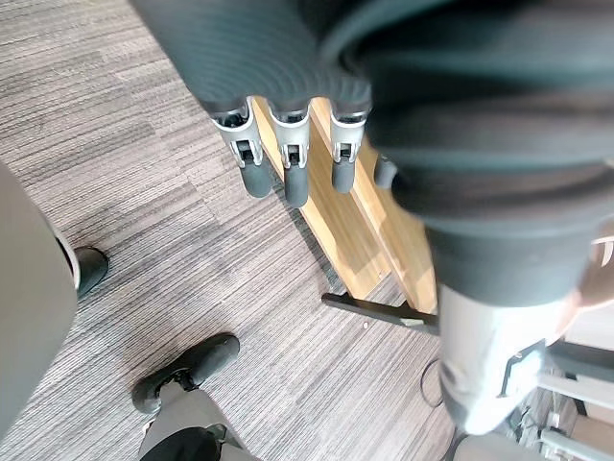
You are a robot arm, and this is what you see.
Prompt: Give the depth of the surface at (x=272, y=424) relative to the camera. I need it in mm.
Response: 602 mm.

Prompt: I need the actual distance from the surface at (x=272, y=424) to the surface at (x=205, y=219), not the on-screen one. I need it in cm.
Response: 44.1 cm.

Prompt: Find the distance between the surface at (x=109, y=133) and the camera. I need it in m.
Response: 0.475 m.

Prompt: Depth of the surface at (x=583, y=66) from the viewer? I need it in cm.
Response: 3.1 cm.

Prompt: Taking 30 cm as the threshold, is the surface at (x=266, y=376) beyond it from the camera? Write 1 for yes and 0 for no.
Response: 1

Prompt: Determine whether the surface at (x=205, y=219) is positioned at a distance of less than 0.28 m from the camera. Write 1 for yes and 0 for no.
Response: 0

